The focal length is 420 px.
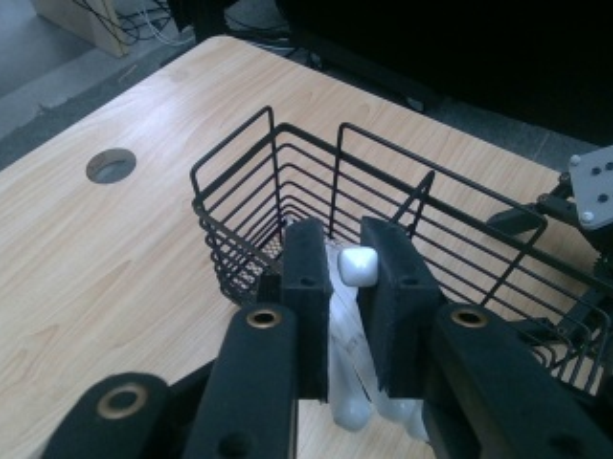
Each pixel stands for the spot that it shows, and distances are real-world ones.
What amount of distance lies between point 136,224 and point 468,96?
1.153 m

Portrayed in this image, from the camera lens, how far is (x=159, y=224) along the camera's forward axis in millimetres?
369

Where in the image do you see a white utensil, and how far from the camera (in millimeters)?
(357, 264), 91 millimeters

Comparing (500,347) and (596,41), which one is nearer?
(500,347)

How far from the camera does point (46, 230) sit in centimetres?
36.3

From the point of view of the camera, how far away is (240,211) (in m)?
0.379

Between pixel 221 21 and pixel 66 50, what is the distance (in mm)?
670

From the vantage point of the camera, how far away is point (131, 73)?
1503 mm

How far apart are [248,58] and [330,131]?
17.0 centimetres

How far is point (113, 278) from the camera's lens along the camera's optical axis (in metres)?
0.336

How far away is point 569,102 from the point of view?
1086mm

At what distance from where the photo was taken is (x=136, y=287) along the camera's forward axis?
33.1 centimetres

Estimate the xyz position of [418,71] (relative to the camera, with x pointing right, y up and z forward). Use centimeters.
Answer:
(34.6, 48.9, 128.7)

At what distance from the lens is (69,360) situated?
11.63 inches

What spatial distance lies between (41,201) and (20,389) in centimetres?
17.7

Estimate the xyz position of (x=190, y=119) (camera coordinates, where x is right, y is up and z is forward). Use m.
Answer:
(-0.128, 0.121, 0.453)

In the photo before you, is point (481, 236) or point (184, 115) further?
point (184, 115)
